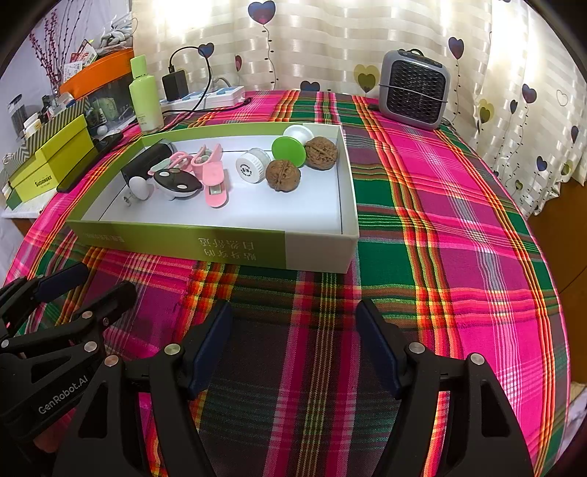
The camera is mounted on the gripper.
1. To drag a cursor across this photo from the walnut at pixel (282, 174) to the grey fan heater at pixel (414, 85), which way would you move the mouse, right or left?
right
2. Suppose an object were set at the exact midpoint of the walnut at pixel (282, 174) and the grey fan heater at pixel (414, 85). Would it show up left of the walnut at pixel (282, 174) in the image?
no
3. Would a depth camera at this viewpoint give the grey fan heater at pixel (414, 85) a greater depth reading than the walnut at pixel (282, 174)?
yes
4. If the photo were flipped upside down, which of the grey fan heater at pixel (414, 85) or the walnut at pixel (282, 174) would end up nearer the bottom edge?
the grey fan heater
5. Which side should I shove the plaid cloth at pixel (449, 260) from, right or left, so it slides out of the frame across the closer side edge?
left
